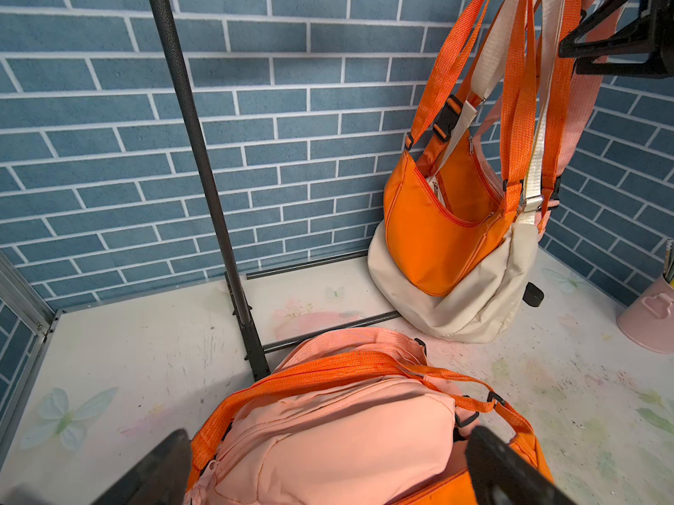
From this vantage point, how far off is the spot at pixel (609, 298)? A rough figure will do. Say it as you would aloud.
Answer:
sixty-six centimetres
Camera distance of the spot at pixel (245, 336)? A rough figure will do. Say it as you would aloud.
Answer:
forty-nine centimetres
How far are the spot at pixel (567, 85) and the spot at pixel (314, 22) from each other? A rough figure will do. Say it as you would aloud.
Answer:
thirty-eight centimetres
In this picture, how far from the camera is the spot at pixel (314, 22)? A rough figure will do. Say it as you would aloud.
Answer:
forty-four centimetres
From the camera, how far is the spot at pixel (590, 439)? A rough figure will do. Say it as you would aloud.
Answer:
forty-two centimetres
